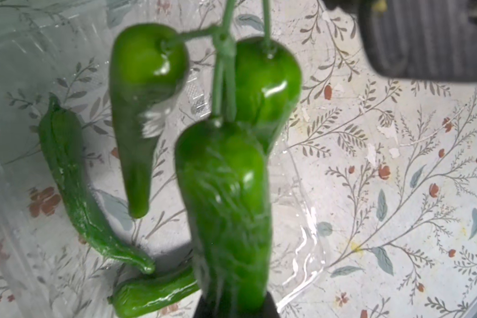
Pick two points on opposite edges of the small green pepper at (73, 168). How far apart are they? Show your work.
Actual span: about 8.7 cm
Opposite edges: (45, 114), (122, 261)
Apparent span = sqrt((122 - 45)^2 + (261 - 114)^2) = 166 px
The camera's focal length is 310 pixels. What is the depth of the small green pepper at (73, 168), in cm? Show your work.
Depth = focal length * actual span / apparent span = 310 * 8.7 / 166 = 16.2 cm
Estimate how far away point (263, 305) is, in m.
0.085
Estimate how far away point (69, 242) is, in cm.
18.1
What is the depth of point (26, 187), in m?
0.175
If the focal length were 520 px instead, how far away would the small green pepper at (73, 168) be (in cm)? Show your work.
Depth = focal length * actual span / apparent span = 520 * 8.7 / 166 = 27.3 cm
